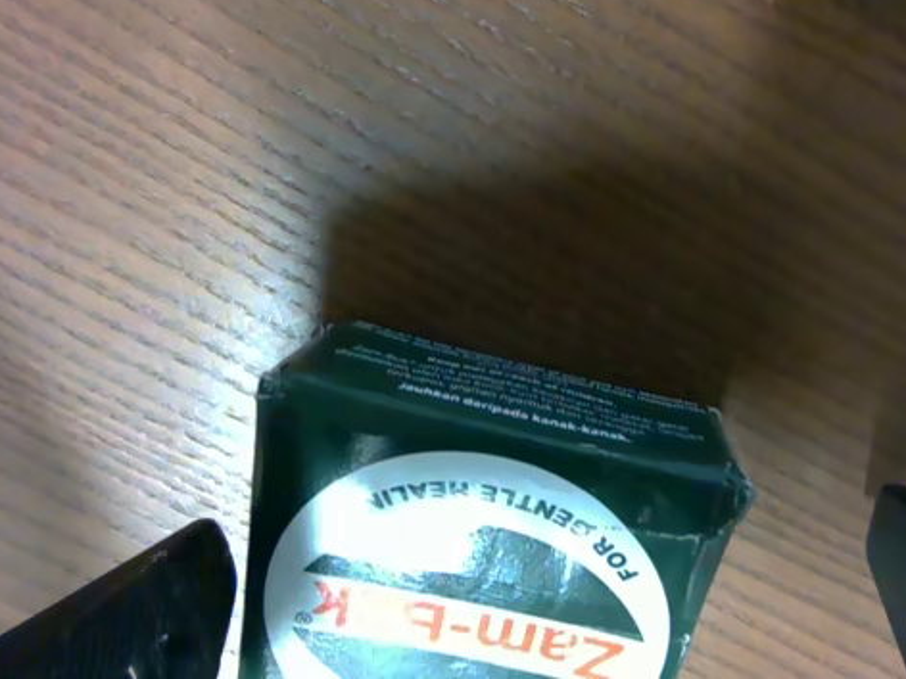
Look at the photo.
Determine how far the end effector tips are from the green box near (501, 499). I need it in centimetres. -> 2.1 cm
